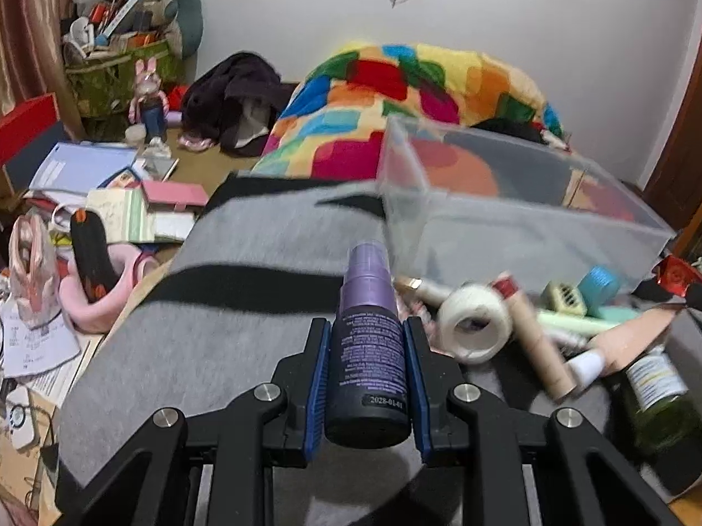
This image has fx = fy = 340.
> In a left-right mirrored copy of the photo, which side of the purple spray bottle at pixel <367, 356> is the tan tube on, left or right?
Left
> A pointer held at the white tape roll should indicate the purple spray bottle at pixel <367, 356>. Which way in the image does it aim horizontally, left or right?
Left
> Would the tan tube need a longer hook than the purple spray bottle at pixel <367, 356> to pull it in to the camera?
Yes
